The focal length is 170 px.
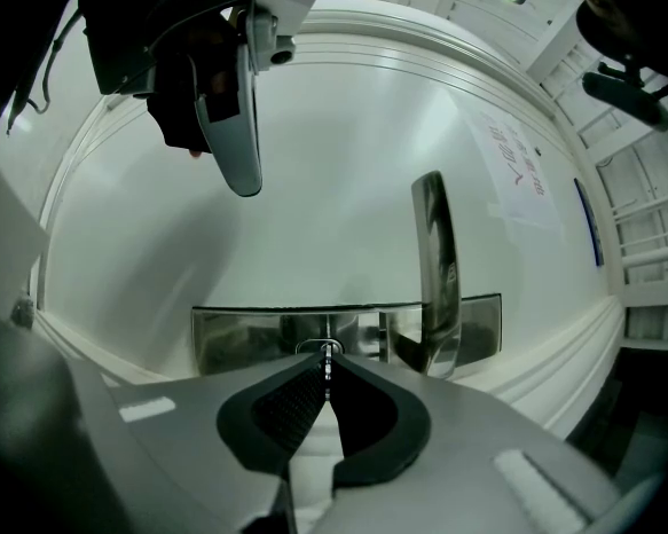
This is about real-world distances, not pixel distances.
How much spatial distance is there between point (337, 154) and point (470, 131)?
0.780 feet

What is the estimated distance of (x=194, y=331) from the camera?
138 mm

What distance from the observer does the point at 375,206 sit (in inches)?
6.56

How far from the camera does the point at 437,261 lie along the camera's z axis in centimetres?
9.0

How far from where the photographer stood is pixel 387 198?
169 mm

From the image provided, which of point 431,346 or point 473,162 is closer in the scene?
point 431,346

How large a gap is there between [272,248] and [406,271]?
0.425 feet

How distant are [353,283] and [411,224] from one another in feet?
0.285

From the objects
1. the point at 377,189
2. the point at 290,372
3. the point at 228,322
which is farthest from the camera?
the point at 377,189

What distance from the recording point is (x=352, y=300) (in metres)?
0.152

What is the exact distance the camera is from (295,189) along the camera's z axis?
167 millimetres

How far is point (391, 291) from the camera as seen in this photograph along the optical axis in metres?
0.154

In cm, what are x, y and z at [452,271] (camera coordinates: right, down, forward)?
(6.5, 0.2, 8.4)

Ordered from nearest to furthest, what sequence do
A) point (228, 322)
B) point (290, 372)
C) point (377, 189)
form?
point (290, 372), point (228, 322), point (377, 189)

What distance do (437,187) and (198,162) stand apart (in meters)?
0.265

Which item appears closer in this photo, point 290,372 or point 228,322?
point 290,372

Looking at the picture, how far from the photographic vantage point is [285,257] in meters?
0.156

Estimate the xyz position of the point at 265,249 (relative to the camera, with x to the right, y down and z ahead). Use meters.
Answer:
(-0.065, -0.017, 0.157)

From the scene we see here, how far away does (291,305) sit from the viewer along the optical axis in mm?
149

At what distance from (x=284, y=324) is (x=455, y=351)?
0.412 ft

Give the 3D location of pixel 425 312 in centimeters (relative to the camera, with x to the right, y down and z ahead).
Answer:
(5.5, 2.7, 9.4)
